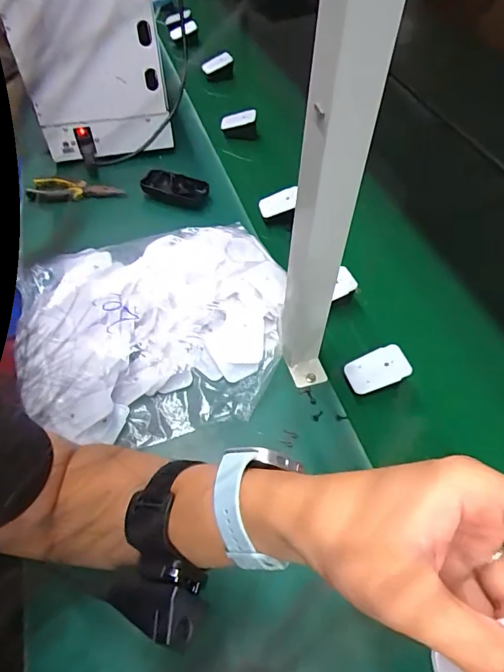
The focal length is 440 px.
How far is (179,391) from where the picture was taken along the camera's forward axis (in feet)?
1.684

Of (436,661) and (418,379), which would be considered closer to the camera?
(436,661)

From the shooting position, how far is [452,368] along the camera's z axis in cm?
57.3

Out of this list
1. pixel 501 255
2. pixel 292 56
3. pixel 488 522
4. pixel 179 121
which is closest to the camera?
pixel 488 522

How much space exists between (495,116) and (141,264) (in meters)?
1.205

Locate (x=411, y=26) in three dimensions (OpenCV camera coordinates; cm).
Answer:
(43.6, -84.6, 121.4)

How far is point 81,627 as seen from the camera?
37.8 cm

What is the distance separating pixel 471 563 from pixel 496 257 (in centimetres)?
69.5

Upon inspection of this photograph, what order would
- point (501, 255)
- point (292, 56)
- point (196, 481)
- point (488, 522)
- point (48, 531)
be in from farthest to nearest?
point (292, 56), point (501, 255), point (48, 531), point (196, 481), point (488, 522)

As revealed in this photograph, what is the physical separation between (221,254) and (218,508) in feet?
1.282

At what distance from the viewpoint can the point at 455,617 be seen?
16.5cm

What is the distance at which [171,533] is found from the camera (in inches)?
10.88

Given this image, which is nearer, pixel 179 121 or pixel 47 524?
pixel 47 524

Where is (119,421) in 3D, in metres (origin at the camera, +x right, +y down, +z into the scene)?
(-0.148, 0.095, 0.496)

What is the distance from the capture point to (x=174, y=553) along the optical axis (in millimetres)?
278

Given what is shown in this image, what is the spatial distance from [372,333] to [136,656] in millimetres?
437

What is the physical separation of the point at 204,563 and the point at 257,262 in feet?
1.242

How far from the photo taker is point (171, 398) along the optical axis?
1.679 ft

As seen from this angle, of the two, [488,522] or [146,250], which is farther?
[146,250]

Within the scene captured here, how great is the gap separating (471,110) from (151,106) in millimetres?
981

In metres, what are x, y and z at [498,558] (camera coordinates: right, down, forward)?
(0.113, 0.103, 0.205)

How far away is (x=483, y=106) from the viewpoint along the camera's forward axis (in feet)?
4.148

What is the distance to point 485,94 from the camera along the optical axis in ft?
4.091
